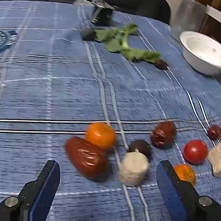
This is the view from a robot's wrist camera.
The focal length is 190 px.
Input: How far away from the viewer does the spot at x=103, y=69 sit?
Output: The spot at x=103, y=69 sits about 0.308 m away.
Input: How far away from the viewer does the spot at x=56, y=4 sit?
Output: The spot at x=56, y=4 sits about 0.535 m away.
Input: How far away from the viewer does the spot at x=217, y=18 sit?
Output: The spot at x=217, y=18 sits about 0.857 m away.
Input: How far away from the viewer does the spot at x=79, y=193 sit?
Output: The spot at x=79, y=193 sits about 0.158 m away.
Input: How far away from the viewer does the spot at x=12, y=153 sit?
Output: The spot at x=12, y=153 sits about 0.168 m away.
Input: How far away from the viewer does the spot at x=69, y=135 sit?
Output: The spot at x=69, y=135 sits about 0.203 m away.
